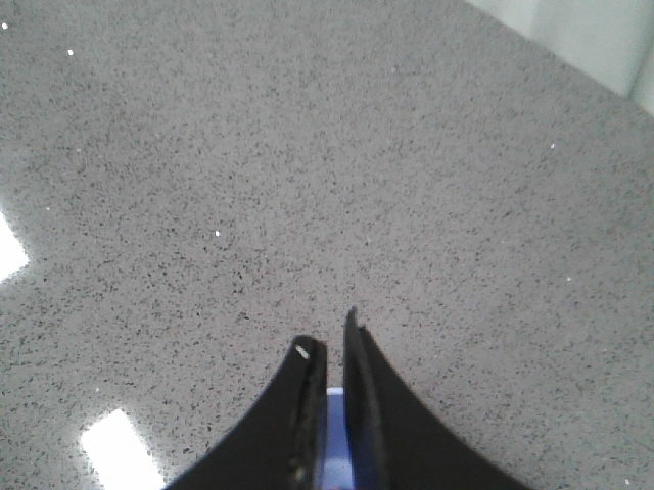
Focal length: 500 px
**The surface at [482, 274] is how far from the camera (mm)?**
Its depth is about 378 millimeters.

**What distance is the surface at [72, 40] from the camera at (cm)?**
51.5 centimeters or so.

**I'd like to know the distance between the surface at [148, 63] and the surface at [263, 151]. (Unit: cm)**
Looks like 16.4 centimeters.

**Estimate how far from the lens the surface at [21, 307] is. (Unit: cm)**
Around 35.9 centimeters.

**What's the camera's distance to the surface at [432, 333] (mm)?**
Depth: 352 millimeters.

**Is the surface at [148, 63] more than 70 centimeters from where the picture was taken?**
no

